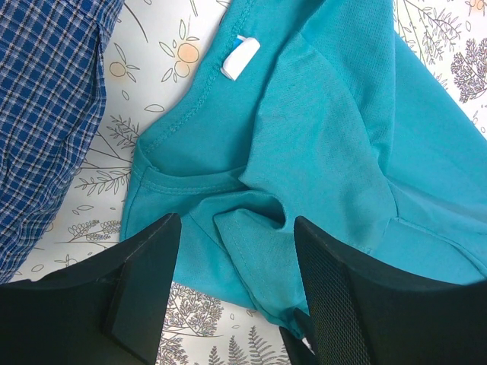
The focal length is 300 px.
How far is the teal shirt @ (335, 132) from the end of the gripper fingers in cm? Use a full sentence.
Answer: The teal shirt is located 11.5cm from the end effector's fingertips.
